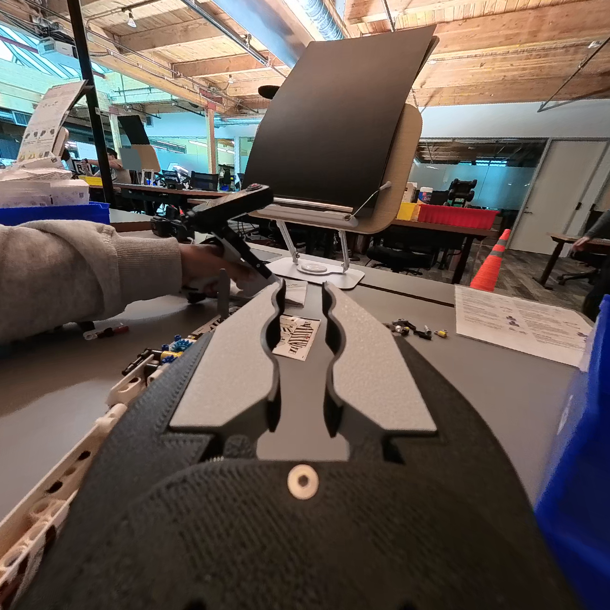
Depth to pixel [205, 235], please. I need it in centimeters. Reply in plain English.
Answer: The camera is separated from pixel [205, 235] by 88.0 centimeters.
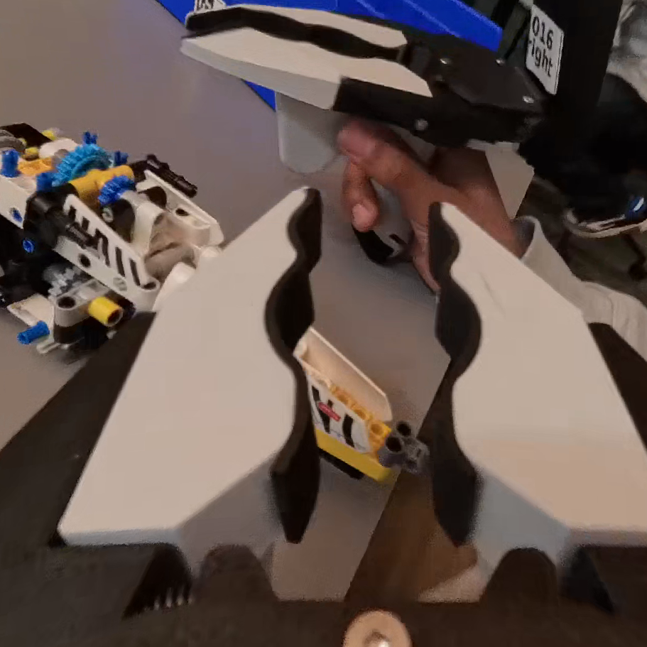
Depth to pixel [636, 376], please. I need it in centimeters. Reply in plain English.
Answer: The camera is separated from pixel [636, 376] by 8.0 centimeters.
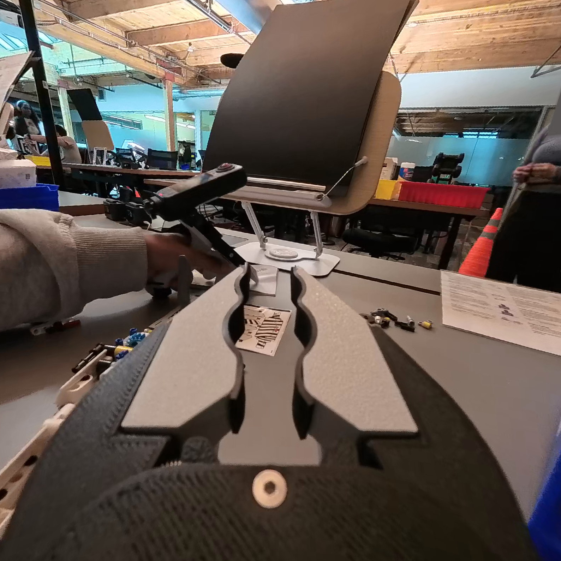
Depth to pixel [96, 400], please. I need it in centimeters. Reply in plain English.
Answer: The camera is separated from pixel [96, 400] by 6.6 centimeters.
